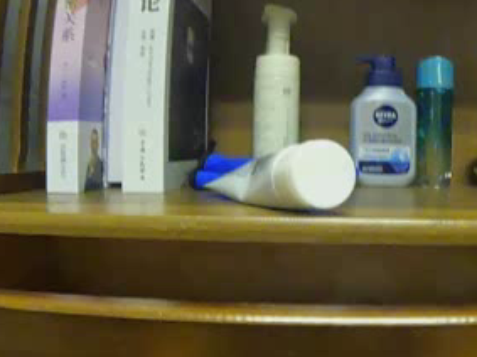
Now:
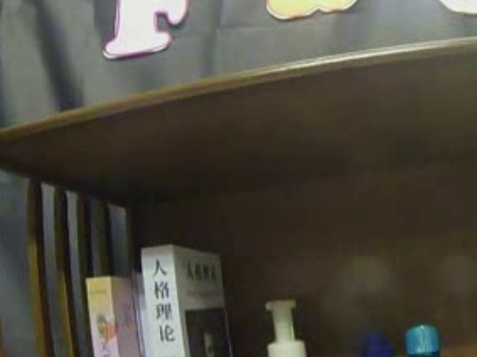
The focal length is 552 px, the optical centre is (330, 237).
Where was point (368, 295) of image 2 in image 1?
[370, 45]
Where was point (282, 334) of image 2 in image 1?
[275, 46]
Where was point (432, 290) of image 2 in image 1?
[442, 46]
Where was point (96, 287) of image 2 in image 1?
out of view
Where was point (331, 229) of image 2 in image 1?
out of view
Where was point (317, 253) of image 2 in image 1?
out of view
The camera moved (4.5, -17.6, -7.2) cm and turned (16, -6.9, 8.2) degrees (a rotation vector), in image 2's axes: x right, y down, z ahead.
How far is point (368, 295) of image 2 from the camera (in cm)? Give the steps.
Match in image 1: (370, 45)
Lens distortion: too large to triangulate
Depth: about 69.2 cm
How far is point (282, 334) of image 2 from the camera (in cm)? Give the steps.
Match in image 1: (275, 46)
Lens distortion: too large to triangulate
Depth: about 60.7 cm
